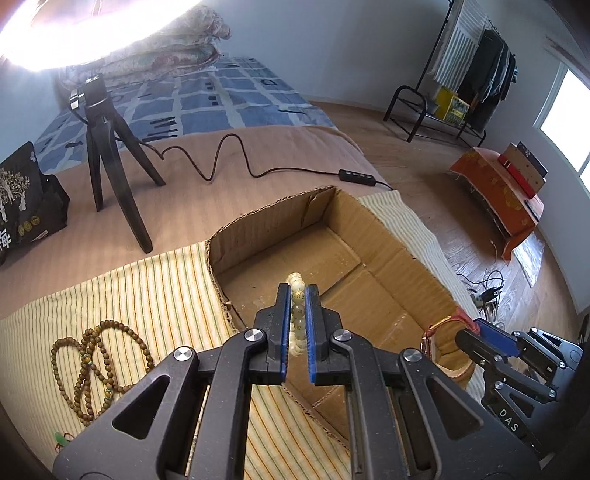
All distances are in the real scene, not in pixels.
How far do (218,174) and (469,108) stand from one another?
2.45m

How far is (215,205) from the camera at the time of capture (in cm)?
29.0

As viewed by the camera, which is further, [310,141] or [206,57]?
[206,57]

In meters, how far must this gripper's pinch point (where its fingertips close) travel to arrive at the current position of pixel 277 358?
0.06

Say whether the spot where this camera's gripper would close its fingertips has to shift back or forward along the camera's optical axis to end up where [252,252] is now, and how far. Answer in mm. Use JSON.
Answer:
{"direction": "forward", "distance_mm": 106}

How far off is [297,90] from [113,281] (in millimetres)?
1652

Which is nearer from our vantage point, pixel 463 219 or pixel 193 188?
pixel 193 188

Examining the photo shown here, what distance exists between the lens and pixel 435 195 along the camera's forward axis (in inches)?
42.52

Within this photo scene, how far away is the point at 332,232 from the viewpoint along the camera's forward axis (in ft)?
0.94

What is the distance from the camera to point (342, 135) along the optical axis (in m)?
0.50

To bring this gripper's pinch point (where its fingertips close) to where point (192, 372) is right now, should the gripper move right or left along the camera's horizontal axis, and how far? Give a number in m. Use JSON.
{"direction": "left", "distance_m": 0.034}

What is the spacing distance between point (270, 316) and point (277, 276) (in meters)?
0.14

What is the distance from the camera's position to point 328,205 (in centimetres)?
27.4

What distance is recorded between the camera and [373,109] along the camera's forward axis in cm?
175.3

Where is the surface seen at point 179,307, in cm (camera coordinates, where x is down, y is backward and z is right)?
(7.3, -19.4, -11.5)

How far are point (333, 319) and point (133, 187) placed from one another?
34.3cm

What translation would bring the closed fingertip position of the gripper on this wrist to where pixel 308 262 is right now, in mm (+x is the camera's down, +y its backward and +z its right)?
(-3, -121, 14)

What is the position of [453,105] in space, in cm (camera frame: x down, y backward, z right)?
(-110.6, -137.4, 136.3)

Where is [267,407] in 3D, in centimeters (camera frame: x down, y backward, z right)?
(15.4, -15.7, -2.5)

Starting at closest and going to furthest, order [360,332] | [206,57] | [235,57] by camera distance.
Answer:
[360,332]
[206,57]
[235,57]

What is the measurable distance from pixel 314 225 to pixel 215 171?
17.7 cm

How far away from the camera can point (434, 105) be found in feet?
4.58

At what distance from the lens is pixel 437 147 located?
1.63 metres

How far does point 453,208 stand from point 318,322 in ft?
4.33

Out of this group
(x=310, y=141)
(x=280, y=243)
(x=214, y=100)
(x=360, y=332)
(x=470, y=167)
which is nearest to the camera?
(x=360, y=332)

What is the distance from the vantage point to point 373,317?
227mm

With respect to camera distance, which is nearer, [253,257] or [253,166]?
[253,257]
